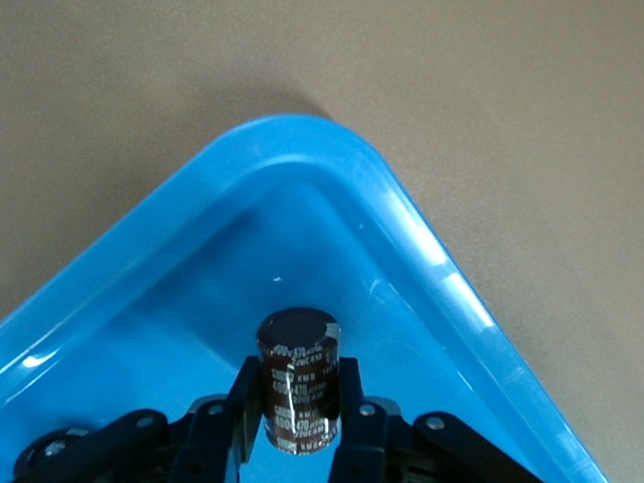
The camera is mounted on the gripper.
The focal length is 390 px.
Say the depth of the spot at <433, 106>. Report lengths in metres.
0.14 m
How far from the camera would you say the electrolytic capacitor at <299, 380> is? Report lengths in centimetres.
13 cm
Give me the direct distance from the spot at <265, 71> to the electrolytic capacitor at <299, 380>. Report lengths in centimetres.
11 cm
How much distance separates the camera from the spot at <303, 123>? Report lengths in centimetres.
11 cm
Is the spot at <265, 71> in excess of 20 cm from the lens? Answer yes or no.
No
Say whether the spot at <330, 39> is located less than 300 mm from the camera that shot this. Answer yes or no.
Yes
